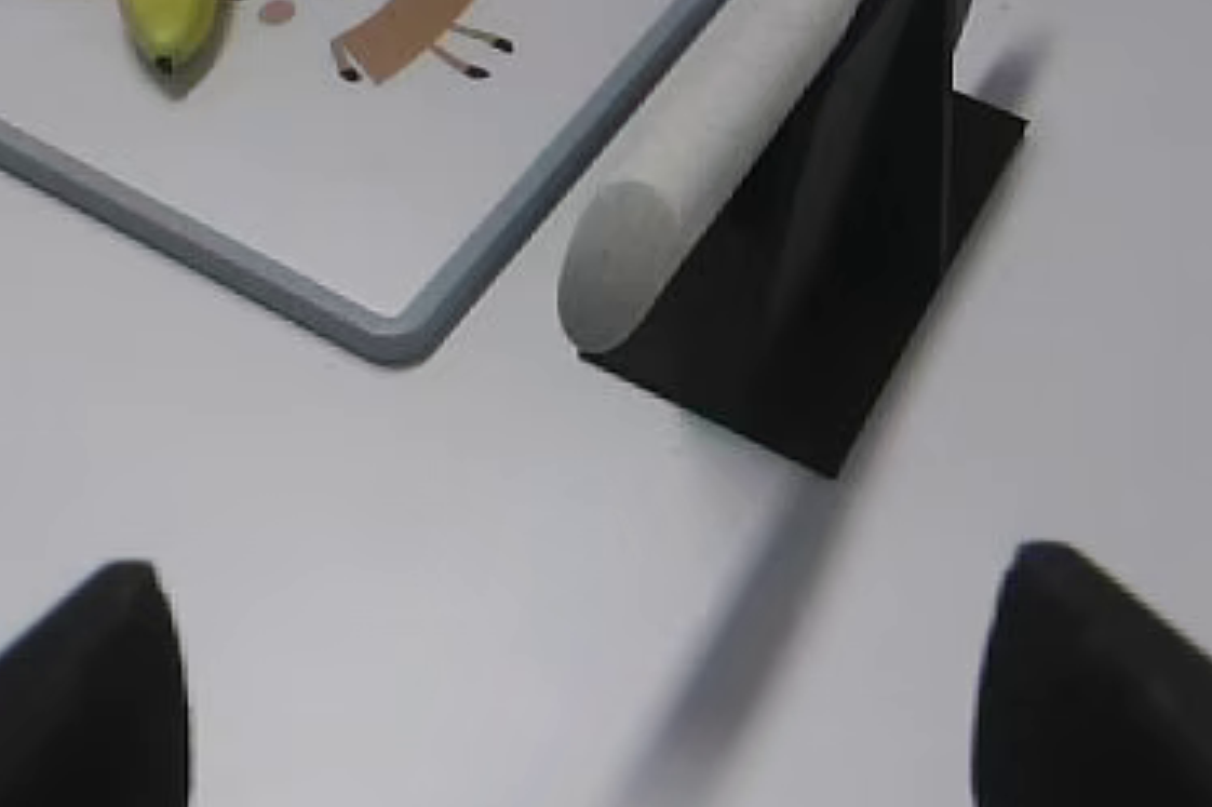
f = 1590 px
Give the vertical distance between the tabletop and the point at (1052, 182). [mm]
0 millimeters
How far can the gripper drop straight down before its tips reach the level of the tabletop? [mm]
240 millimeters
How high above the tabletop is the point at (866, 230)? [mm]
17 millimeters
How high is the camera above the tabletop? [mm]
352 millimeters
